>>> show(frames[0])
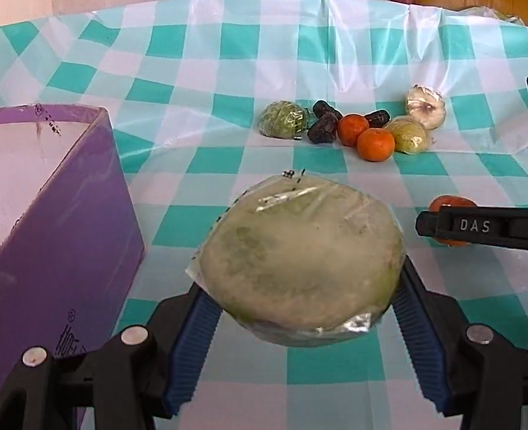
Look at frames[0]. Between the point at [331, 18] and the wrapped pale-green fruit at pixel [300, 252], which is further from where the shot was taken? The point at [331, 18]
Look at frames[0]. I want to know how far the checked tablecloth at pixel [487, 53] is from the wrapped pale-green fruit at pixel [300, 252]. 528 millimeters
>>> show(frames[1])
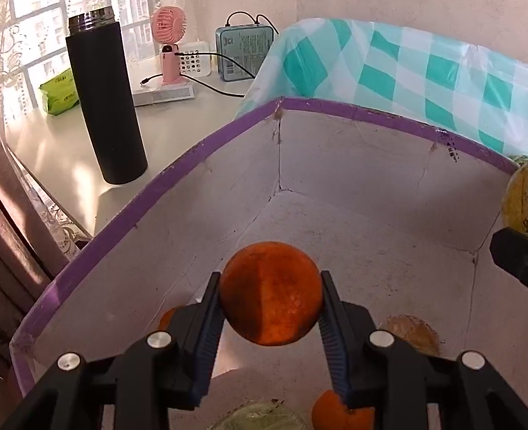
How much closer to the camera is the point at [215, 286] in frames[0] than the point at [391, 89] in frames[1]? 312 millimeters
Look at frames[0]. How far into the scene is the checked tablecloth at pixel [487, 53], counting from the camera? 432 millimeters
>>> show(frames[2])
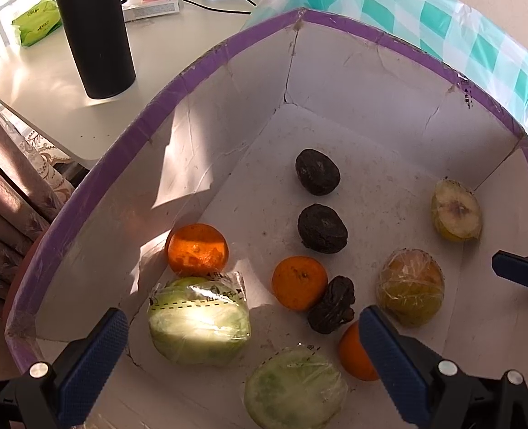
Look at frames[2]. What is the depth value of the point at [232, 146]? 235 millimeters
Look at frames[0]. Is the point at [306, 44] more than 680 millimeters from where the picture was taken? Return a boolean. False
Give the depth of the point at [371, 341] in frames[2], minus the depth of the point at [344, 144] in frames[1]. -199 millimeters
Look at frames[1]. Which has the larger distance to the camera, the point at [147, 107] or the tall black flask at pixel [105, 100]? The point at [147, 107]
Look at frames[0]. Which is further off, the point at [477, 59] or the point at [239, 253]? The point at [477, 59]
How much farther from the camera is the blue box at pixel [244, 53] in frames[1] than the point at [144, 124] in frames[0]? 213 millimeters
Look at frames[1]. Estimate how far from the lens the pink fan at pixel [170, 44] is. 594 millimeters
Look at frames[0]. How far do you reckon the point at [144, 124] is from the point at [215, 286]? 356 millimeters
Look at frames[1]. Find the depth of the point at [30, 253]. 532 millimeters
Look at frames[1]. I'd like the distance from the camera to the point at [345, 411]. 159 millimeters
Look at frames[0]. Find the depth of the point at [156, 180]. 373 millimeters
